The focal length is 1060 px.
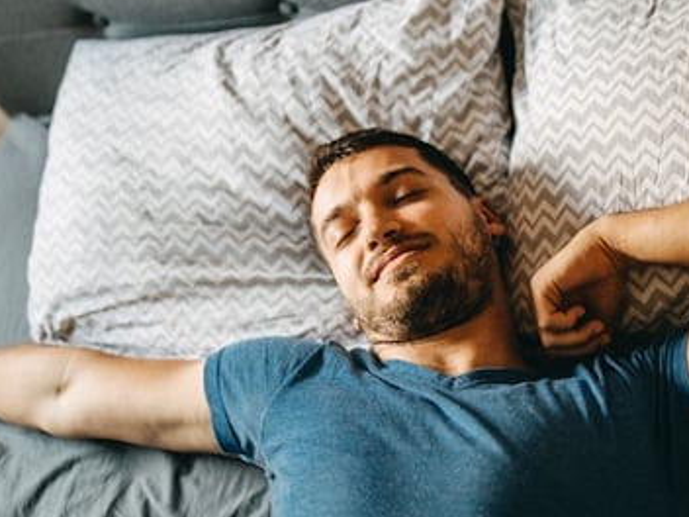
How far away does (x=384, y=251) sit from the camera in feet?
4.18

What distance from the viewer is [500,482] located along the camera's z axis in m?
1.10

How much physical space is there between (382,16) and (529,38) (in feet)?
0.67

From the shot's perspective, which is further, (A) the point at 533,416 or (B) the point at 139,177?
(B) the point at 139,177

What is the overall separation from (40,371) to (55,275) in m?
0.16

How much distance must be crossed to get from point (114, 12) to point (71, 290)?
0.48 meters

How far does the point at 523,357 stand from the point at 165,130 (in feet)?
2.01

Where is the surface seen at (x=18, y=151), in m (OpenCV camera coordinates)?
(-0.56, -0.18, 1.89)

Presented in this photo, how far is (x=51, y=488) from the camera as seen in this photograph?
4.69 ft

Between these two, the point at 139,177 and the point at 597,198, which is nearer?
the point at 597,198

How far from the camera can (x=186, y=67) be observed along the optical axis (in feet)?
5.16

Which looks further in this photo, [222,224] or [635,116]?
[222,224]

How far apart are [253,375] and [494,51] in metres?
0.54

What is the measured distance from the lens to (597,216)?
127 cm

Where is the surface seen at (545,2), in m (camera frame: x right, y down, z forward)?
(0.27, -0.34, 1.39)

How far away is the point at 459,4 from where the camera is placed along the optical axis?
141 cm

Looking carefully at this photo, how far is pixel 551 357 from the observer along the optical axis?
1.27m

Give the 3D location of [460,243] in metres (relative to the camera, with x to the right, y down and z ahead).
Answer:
(0.14, -0.02, 1.27)

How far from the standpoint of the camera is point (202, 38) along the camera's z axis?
163 cm

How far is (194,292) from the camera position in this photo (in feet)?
4.89

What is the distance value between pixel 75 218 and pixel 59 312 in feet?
0.45
